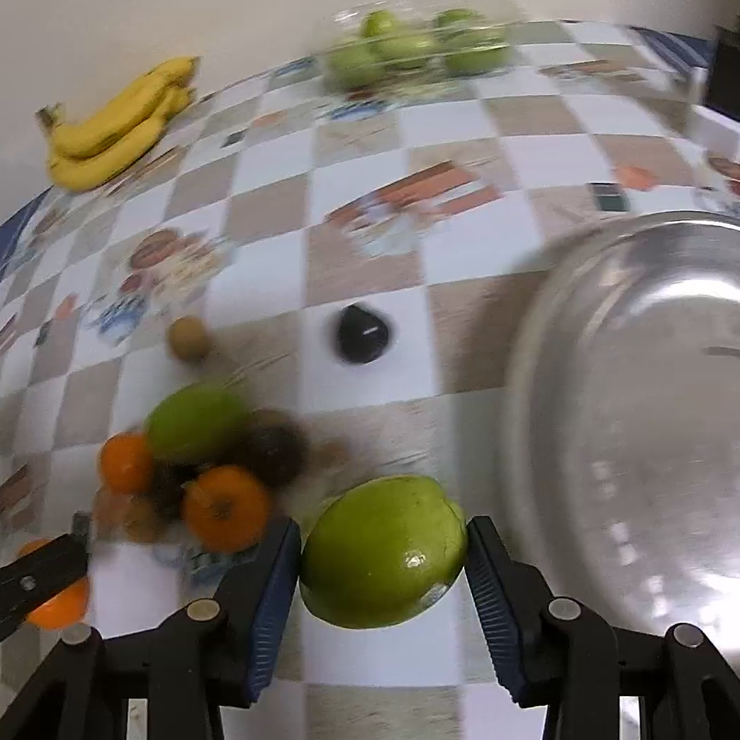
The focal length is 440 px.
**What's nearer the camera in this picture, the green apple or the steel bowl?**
the green apple

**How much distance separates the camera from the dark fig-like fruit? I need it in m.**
approx. 0.193 metres

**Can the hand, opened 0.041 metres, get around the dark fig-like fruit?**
yes

